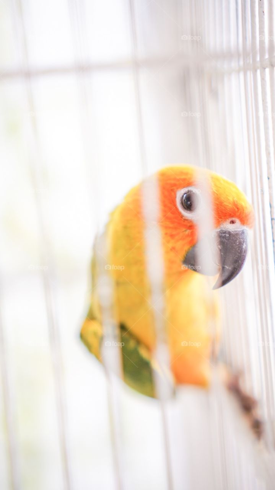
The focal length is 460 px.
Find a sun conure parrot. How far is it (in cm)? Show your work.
Pixel: (176, 275)
Edges: (135, 389), (200, 169)
Size in pixels = sqrt((200 - 135)**2 + (389 - 169)**2) = 229 px
Physical size ~ 8.5 cm
Depth = focal length * physical size / size in pixels = 460 * 8.5 / 229 = 17.1 cm
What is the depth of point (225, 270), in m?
0.15
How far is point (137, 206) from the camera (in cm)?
16.5
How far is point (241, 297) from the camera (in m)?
0.16
